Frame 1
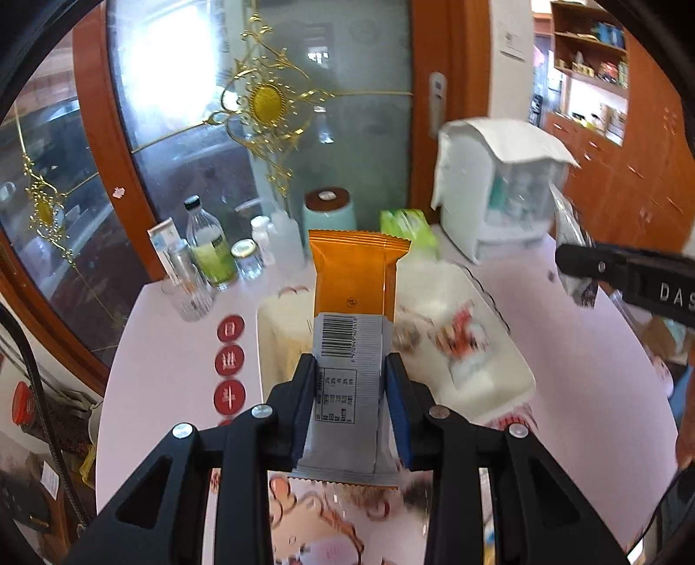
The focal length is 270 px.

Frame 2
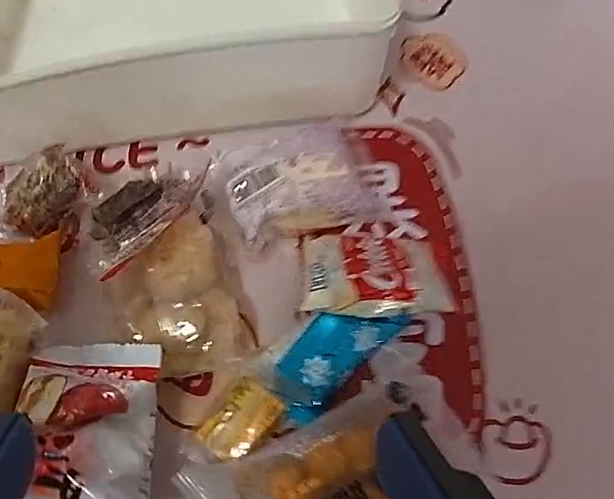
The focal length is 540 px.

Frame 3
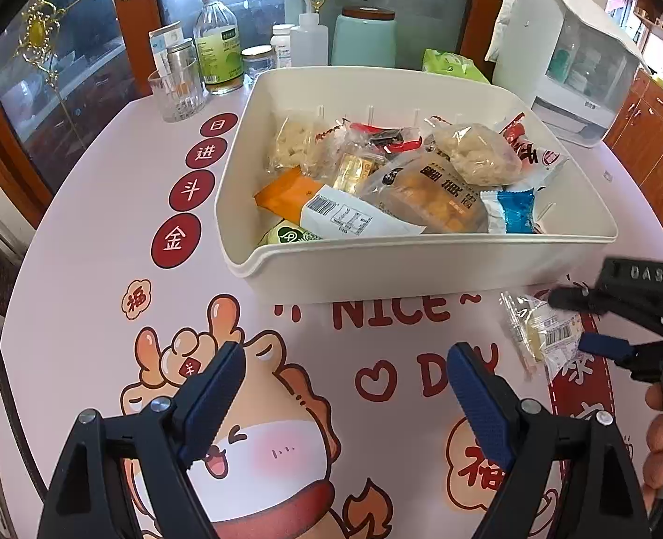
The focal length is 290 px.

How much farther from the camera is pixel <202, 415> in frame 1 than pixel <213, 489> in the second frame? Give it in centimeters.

9.3 centimetres

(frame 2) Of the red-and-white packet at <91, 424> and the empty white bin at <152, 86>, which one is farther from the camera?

The empty white bin

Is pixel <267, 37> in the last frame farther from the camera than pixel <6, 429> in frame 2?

Yes

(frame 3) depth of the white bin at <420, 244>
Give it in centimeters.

Around 14.4 centimetres

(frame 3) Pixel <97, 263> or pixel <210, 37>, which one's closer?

Pixel <97, 263>

